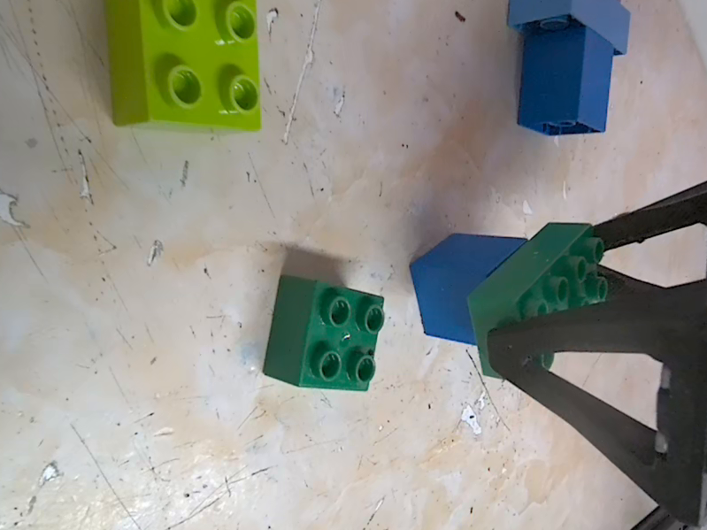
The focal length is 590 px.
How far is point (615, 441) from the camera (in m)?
0.184
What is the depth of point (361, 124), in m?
0.212
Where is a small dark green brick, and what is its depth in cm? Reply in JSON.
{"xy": [324, 330], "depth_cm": 18.7}
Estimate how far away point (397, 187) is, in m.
0.231
